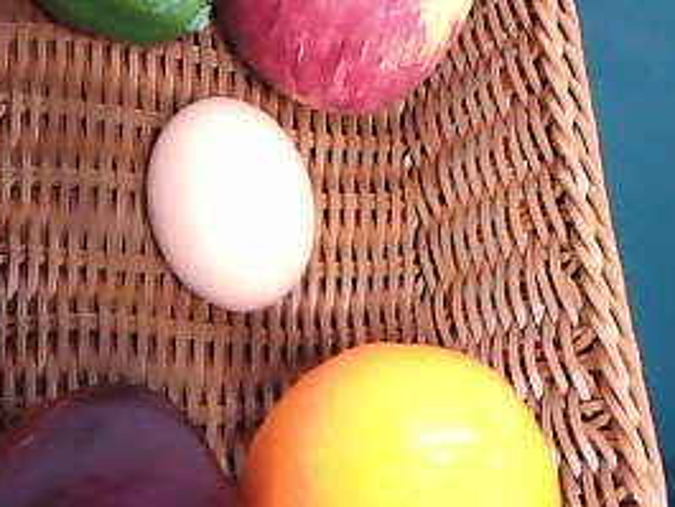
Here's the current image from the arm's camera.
Left or right: which way does the egg travel to reach the dark purple fruit seen at (98,503) in this shot? left
For the dark purple fruit seen at (98,503) to reach the egg, which vertical direction in the image does it need to move? up
Is the egg thinner than 2 centimetres in width? No.
